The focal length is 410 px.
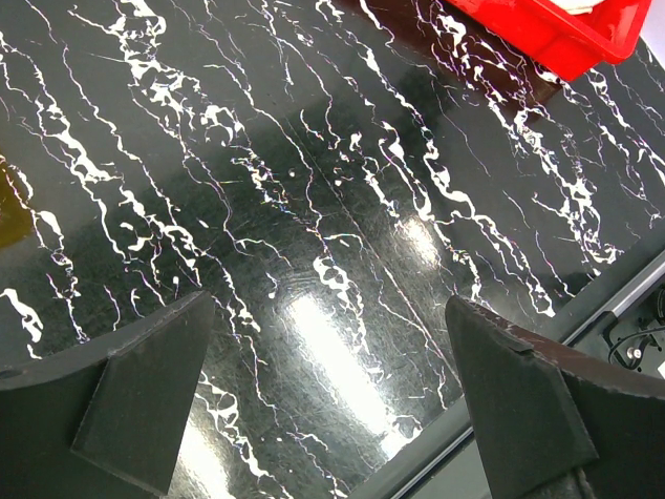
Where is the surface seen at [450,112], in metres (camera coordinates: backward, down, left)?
(-0.481, -0.161, -0.139)

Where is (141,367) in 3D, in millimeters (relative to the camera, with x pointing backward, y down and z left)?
(-96, 28, 45)

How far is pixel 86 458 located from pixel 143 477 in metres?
0.027

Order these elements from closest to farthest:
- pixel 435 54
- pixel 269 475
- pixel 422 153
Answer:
pixel 269 475 < pixel 422 153 < pixel 435 54

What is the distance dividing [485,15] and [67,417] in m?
0.576

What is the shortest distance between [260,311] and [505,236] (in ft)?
0.939

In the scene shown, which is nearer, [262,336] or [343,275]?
[262,336]

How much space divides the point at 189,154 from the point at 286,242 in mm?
130

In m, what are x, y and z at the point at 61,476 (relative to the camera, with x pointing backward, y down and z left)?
(-0.071, 0.040, 0.048)

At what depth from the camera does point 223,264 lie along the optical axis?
1.291 ft

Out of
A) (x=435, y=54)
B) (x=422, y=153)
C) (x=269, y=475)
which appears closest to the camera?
(x=269, y=475)

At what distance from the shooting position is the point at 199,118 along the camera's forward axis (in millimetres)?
415

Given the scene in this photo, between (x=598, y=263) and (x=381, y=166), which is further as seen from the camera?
(x=598, y=263)

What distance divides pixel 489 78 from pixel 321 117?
0.736 ft

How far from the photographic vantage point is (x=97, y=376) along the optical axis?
0.078 m

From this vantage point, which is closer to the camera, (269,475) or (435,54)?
(269,475)

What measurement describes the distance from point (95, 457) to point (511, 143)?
51.7 cm

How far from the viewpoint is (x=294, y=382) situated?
38.8cm

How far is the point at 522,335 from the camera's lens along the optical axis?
102 millimetres

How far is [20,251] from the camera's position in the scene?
1.176 feet

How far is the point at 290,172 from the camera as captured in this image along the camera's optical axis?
16.72 inches

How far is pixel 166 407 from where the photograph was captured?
0.362 feet

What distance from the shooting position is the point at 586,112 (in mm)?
527
